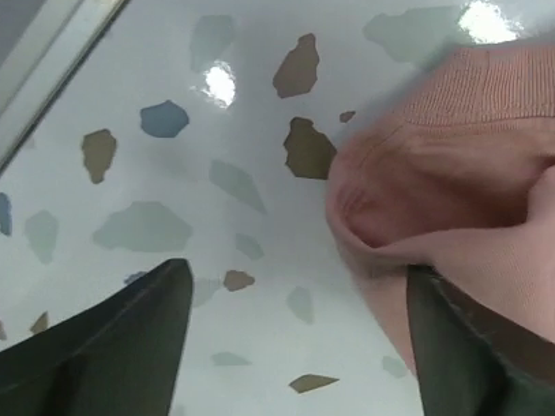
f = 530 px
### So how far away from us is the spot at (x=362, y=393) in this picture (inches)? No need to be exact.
8 inches.

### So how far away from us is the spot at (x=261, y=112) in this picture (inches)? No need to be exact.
7 inches.

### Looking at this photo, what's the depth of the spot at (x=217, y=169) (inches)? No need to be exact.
7 inches.

